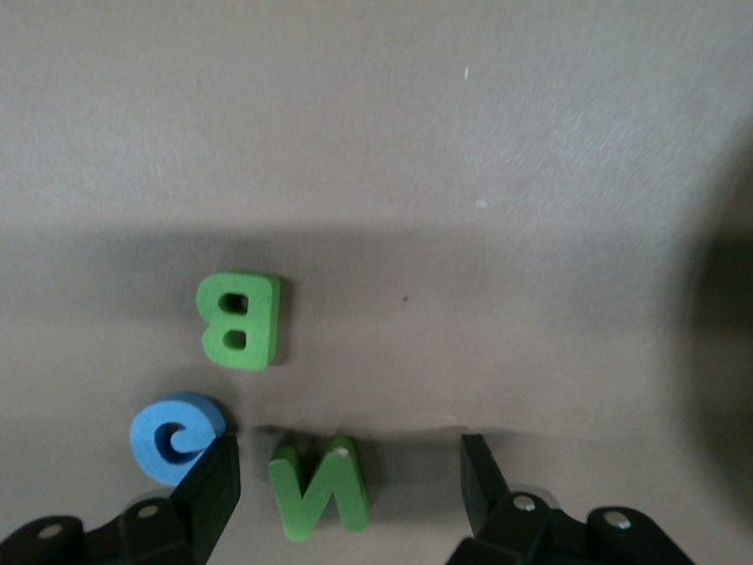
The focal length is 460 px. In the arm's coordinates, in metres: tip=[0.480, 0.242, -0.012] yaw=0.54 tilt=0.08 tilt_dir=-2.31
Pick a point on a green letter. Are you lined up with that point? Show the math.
Green letter: at (338, 477)
Spot straight below the gripper: (349, 450)
Error right in the image: about -0.002 m
Error up in the image: about -0.003 m
Image right, in the arm's axes = (cos(yaw), sin(yaw)) = (cos(0.54), sin(0.54)) = (0.858, 0.514)
Image up, in the arm's axes = (-sin(yaw), cos(yaw)) = (-0.514, 0.858)
Move = error right * image right + error up * image up = -0.002 * (0.858, 0.514) + (-0.003) * (-0.514, 0.858) = (0.000, -0.004) m
Target = tip + move = (0.480, 0.242) + (0.000, -0.004) = (0.480, 0.238) m
Length of the move = sqrt(0.000^2 + (-0.004)^2) = 0.004 m
Lined up (within 0.02 m)? 0.004 < 0.02, so yes
